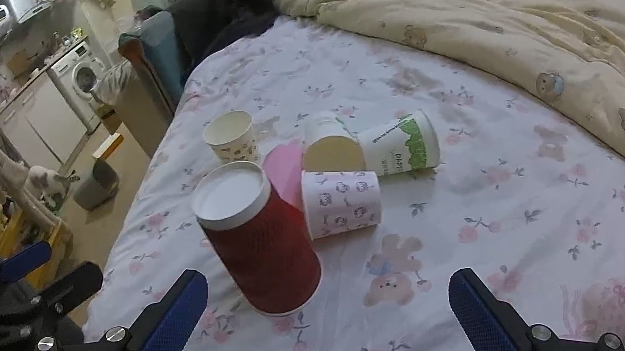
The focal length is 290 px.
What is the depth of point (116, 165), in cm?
149.8
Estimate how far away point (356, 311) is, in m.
0.24
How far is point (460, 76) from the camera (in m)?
0.43
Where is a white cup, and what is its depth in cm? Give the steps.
Pixel: (230, 134)
Opposite edges: (207, 143), (255, 134)
Size in the image = sqrt((255 - 207)**2 + (143 - 134)**2) = 49 px
Actual size ~ 6.3 cm
Distance from the camera = focal length * actual size / size in the image = 290 * 6.3 / 49 = 37.3 cm
